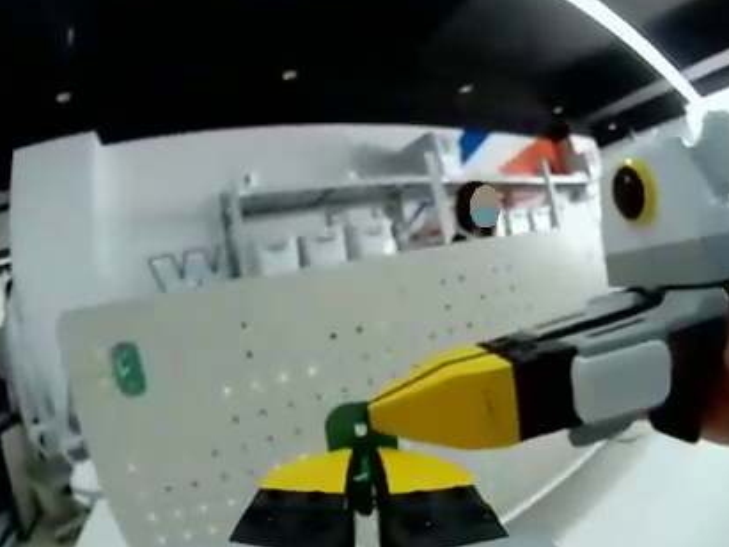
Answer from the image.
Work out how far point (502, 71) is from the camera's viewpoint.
2.813 meters
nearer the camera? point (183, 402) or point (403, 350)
point (183, 402)
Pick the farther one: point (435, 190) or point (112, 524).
point (435, 190)
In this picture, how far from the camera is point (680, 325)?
0.085 meters
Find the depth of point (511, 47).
2.481 meters
